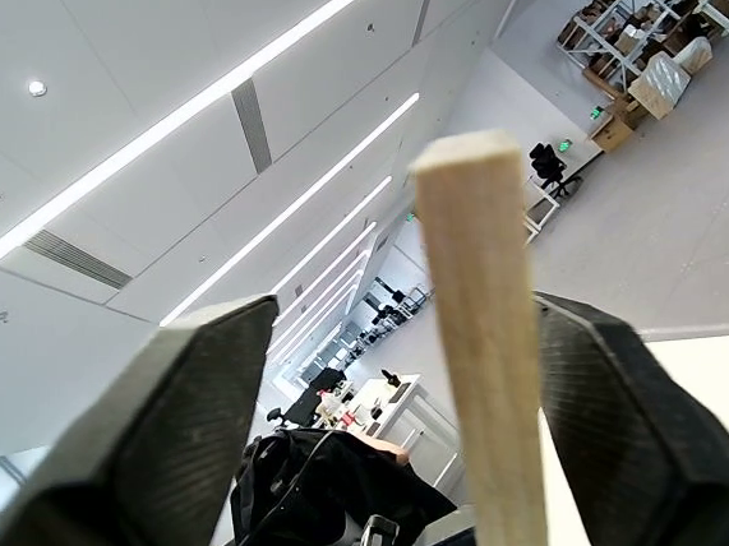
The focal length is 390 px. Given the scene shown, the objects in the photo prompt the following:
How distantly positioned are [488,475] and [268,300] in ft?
0.222

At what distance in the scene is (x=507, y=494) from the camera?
0.089 metres

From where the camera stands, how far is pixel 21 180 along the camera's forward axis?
2.032 meters

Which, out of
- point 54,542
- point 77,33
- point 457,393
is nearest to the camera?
point 54,542

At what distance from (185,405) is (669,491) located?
0.275 ft

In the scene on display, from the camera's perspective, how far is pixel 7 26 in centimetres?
160.5

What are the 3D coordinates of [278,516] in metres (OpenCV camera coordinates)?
(-0.208, 0.592, 0.942)

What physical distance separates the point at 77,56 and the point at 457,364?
247.1 centimetres

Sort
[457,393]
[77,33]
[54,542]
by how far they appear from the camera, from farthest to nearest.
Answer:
[77,33] → [457,393] → [54,542]

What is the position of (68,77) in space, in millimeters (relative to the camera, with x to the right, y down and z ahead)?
(-1384, -915, 1910)

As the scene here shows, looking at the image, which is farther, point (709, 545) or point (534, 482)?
point (534, 482)

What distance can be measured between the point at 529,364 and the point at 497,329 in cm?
1.1

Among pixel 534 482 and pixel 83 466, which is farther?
pixel 534 482

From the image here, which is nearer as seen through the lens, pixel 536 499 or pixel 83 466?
pixel 83 466

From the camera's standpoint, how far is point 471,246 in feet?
0.225

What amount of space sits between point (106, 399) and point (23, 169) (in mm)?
2598

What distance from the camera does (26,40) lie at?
169.0 centimetres

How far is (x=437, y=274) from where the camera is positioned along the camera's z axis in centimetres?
7.2

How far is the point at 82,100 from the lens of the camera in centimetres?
201.8

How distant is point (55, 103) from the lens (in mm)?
1933

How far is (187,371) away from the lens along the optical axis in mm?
72

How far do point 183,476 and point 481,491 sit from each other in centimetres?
6.6

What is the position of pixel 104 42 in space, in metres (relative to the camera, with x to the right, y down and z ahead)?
(-1.237, -1.095, 1.939)
